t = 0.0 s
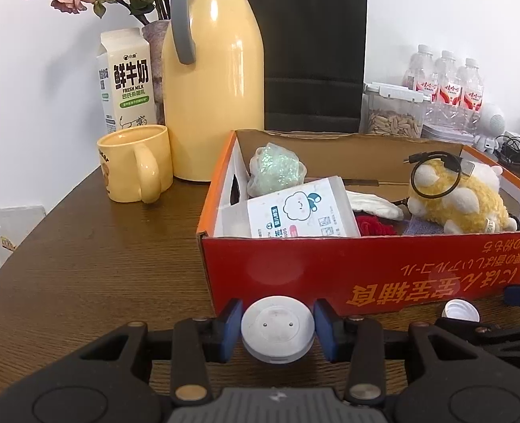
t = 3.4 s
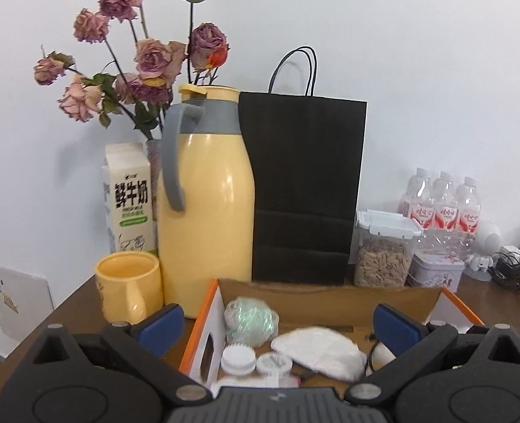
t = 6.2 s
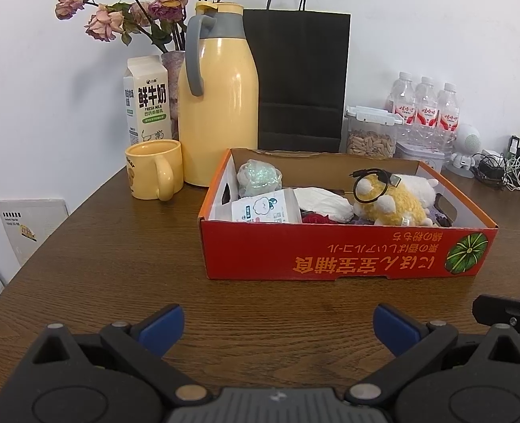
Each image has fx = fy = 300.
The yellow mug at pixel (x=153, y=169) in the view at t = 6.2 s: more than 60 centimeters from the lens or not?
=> No
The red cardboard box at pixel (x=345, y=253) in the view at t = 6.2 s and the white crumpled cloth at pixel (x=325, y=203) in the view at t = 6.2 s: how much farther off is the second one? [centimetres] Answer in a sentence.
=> Measured from the camera, the white crumpled cloth at pixel (x=325, y=203) in the view at t = 6.2 s sits behind the red cardboard box at pixel (x=345, y=253) in the view at t = 6.2 s by 14.5 centimeters.
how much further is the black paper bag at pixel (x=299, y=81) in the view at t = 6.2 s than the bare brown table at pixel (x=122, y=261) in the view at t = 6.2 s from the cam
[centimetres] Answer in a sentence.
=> The distance from the camera to the black paper bag at pixel (x=299, y=81) in the view at t = 6.2 s exceeds that to the bare brown table at pixel (x=122, y=261) in the view at t = 6.2 s by 22.6 centimeters.
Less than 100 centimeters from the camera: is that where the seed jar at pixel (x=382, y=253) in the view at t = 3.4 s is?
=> Yes
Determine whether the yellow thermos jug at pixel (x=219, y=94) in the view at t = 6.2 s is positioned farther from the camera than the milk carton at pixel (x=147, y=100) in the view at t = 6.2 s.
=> No
